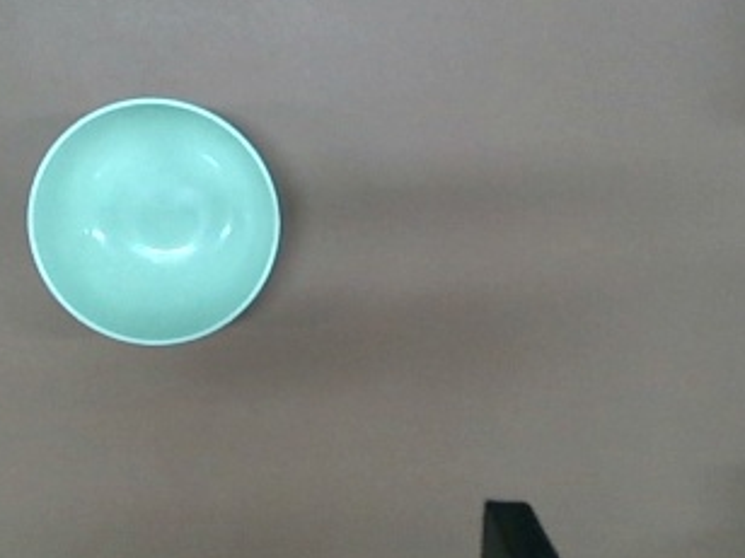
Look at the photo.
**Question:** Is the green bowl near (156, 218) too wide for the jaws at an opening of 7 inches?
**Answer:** Nope.

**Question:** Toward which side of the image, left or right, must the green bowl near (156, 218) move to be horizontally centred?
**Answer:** Right.

